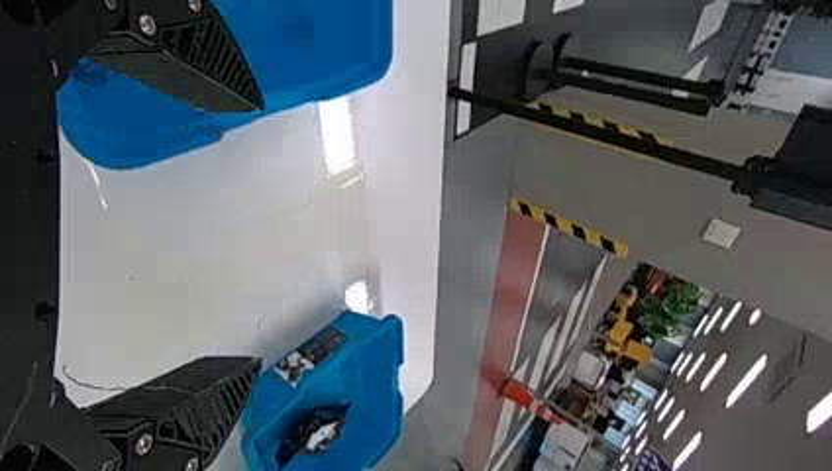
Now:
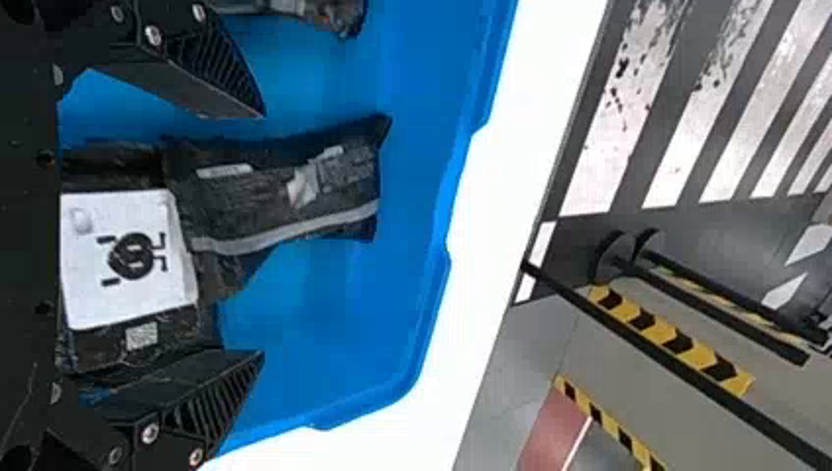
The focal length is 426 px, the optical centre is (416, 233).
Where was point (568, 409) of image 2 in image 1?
[527, 227]
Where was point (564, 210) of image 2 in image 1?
[480, 28]
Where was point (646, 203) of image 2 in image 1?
[556, 6]
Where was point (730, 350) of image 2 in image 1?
[651, 123]
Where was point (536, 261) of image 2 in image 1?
[467, 87]
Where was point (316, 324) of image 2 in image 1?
[289, 38]
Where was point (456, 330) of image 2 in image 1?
[411, 62]
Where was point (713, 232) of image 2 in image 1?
[622, 27]
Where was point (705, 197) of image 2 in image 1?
out of view
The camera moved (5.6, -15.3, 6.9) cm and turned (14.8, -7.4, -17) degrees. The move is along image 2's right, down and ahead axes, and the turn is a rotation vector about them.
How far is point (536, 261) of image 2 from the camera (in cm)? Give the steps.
Match in image 1: (467, 87)
Lens distortion: small
Corrected for the turn = (467, 87) rotated by (-14.8, 7.4, 17) degrees = (544, 227)
Parallax in y = 227 - 261 = -34 px
Pixels from centre = 227 - 233 = -6 px
Depth = (focal length * move down - pixels from centre * move ahead) / parallax = (426 * (-15.3) - (-6) * 6.9) / (-34) = (-6517.8 - (-41.4)) / (-34) = -6476.4 / (-34) = 190.5 cm
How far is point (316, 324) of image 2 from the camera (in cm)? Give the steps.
Match in image 1: (289, 38)
Lens distortion: small
Corrected for the turn = (289, 38) rotated by (-14.8, 7.4, 17) degrees = (395, 144)
Parallax in y = 144 - 324 = -180 px
Pixels from centre = 144 - 233 = -89 px
Depth = (focal length * move down - pixels from centre * move ahead) / parallax = (426 * (-15.3) - (-89) * 6.9) / (-180) = (-6517.8 - (-614.1)) / (-180) = -5903.7 / (-180) = 32.8 cm
